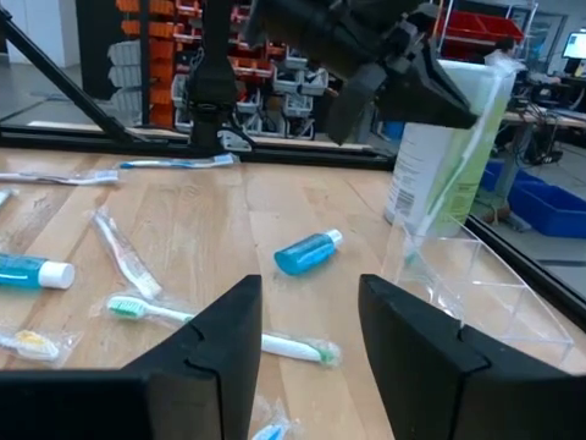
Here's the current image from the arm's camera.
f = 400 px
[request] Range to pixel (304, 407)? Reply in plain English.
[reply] Pixel (304, 407) appears at a camera distance of 10.4 inches.
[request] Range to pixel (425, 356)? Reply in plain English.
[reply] Pixel (425, 356) appears at a camera distance of 2.8 inches.
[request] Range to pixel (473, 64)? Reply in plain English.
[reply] Pixel (473, 64) appears at a camera distance of 18.0 inches.
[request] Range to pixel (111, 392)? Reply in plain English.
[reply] Pixel (111, 392) appears at a camera distance of 1.3 inches.
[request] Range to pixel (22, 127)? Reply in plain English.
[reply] Pixel (22, 127) appears at a camera distance of 26.3 inches.
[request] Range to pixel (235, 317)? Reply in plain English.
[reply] Pixel (235, 317) appears at a camera distance of 3.0 inches.
